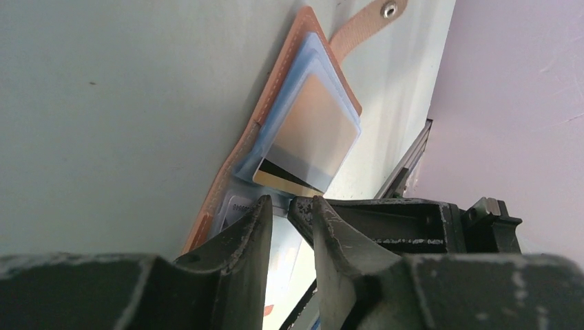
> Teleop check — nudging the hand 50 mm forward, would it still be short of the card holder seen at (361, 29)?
Yes.
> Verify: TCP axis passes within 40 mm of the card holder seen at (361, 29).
No.
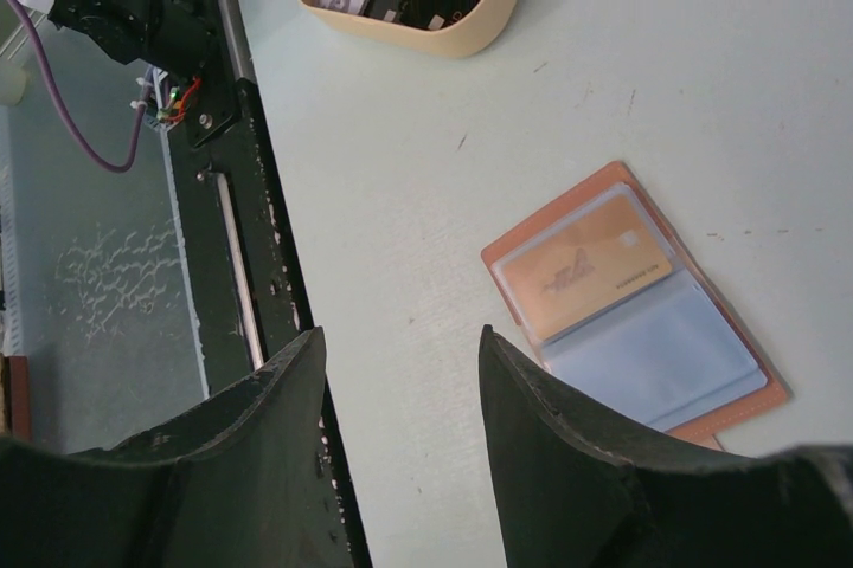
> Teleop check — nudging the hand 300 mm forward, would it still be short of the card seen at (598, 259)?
No.
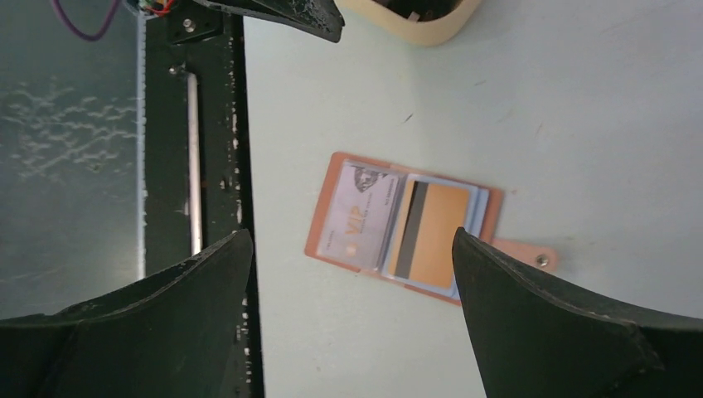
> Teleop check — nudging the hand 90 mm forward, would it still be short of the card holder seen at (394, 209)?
Yes.
